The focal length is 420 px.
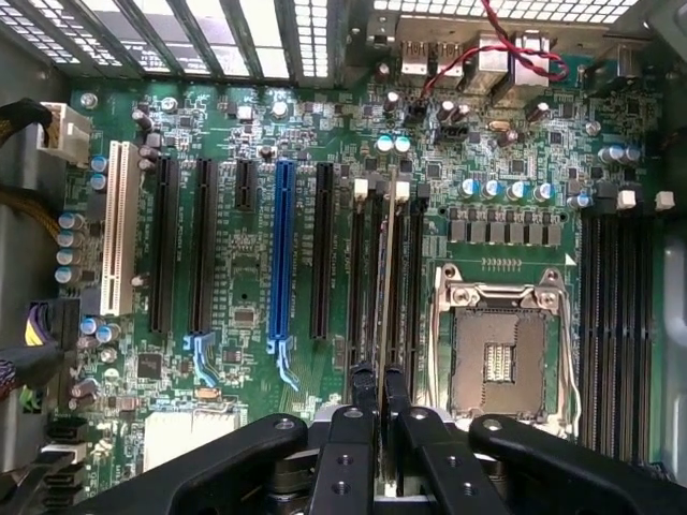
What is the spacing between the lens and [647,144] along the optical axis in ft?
0.758

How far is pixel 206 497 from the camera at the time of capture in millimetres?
81

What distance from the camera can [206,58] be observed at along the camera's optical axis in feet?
0.655

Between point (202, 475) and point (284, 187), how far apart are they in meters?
0.155

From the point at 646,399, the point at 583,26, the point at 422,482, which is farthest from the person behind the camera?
the point at 646,399

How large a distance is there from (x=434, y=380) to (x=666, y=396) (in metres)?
0.125

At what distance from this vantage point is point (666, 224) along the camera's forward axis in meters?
0.228

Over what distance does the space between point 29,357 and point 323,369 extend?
0.126m

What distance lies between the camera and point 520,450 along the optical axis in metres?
0.094

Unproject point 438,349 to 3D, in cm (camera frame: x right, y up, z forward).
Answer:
(5.0, -4.6, 22.1)

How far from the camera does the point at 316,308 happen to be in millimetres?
212

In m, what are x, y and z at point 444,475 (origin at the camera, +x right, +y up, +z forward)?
(0.020, -0.041, 0.080)

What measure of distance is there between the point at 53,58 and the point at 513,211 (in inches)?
9.58

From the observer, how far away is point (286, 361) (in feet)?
0.677

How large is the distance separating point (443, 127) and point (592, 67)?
0.087 meters

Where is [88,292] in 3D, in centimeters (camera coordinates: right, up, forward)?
(-12.9, -1.5, 21.3)

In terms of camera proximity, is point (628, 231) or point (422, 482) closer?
point (422, 482)

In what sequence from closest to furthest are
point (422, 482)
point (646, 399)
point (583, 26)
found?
point (422, 482) < point (583, 26) < point (646, 399)

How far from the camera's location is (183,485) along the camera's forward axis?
77 millimetres

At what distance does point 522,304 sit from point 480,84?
0.383 ft

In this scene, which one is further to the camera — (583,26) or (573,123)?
(573,123)

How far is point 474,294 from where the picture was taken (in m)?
0.222

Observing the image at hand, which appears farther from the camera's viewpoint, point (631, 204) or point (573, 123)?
point (573, 123)
